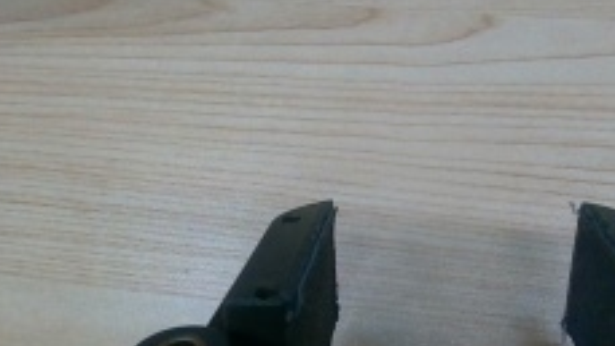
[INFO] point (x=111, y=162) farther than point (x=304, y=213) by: 5.8 cm.
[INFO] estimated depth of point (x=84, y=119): 16.4 cm.
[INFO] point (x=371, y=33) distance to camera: 16.8 cm.
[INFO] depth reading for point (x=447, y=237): 12.5 cm.
